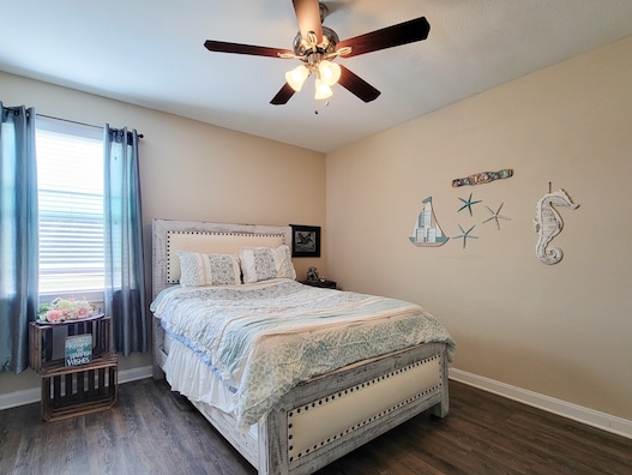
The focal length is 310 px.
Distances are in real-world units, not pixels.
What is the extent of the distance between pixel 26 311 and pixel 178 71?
2330mm

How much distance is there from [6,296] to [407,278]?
12.2 ft

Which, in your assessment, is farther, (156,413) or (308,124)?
(308,124)

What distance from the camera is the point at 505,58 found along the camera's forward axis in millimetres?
2510

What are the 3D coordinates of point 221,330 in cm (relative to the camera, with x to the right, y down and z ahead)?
(-55, 55, 178)

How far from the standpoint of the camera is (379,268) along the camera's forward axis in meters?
3.95

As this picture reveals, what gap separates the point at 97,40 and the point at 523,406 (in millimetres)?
4326

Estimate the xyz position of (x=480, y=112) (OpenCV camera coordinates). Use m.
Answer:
(1.55, -1.17, 3.03)

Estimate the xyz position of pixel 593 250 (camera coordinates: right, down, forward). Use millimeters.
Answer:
(2075, 104, 2339)

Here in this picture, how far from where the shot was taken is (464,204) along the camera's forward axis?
10.2 feet

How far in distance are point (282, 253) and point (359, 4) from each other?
8.16 feet

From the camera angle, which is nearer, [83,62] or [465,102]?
[83,62]

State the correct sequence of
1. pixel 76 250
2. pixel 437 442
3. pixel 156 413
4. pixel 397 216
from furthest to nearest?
pixel 397 216 > pixel 76 250 > pixel 156 413 > pixel 437 442

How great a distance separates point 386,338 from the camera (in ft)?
6.34

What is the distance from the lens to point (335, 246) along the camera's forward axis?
4.67 metres

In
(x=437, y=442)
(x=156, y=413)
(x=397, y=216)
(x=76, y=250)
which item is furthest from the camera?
(x=397, y=216)

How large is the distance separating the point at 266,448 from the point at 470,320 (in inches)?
94.4

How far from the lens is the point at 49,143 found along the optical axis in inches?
112

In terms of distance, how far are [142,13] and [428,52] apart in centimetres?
197

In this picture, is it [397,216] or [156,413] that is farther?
[397,216]

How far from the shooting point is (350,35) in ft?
7.44

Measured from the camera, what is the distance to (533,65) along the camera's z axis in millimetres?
2605

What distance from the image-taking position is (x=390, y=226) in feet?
12.6
